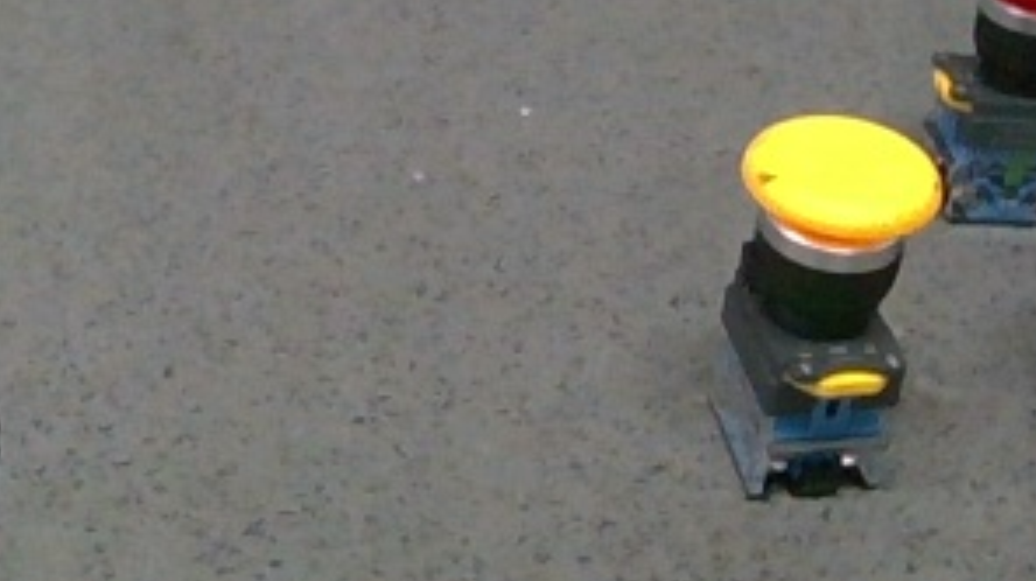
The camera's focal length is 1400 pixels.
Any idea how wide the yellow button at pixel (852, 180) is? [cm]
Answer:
3.9
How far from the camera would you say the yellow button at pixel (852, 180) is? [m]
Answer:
0.270
